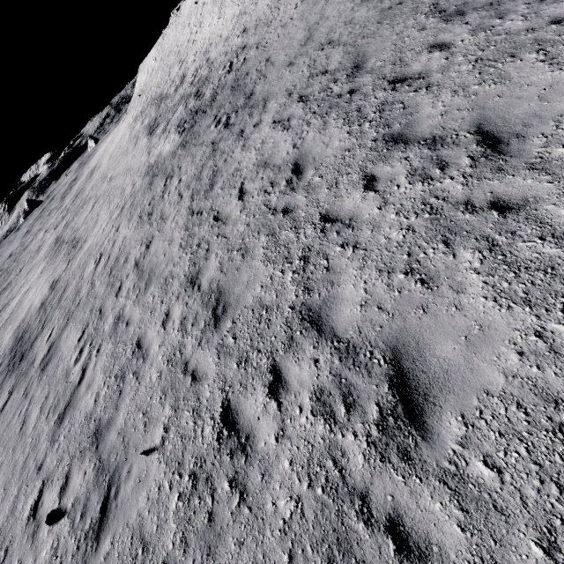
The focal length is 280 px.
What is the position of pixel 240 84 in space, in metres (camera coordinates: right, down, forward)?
(-2.18, -10.32, 14.70)

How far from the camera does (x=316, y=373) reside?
13.6ft

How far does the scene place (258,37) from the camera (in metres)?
17.6

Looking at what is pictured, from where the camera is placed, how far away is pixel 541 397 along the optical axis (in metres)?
2.71

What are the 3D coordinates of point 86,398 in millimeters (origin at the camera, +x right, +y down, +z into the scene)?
(-5275, 3156, 7621)

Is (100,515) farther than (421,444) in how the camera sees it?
Yes

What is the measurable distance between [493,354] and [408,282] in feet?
4.39

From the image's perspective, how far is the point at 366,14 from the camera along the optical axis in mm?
9930

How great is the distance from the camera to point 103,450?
6.07 meters

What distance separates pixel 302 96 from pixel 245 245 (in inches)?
240

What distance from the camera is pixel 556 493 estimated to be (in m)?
2.37

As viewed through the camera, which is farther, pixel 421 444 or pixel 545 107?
pixel 545 107

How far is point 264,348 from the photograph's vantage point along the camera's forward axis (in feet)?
16.2

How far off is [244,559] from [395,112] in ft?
26.9

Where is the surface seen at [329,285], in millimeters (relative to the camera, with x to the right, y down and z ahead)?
(809, 53, 4836)

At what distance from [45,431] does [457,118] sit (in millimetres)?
12660

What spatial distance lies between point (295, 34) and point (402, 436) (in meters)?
17.1

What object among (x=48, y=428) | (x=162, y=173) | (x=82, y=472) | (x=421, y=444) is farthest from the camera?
(x=162, y=173)

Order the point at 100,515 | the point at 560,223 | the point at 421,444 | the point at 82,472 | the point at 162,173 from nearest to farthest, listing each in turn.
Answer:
1. the point at 421,444
2. the point at 560,223
3. the point at 100,515
4. the point at 82,472
5. the point at 162,173

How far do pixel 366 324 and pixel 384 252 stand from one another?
126 cm

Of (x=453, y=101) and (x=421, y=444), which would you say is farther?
(x=453, y=101)

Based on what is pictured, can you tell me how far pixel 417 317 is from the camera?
12.2ft

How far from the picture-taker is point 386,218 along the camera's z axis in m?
4.86
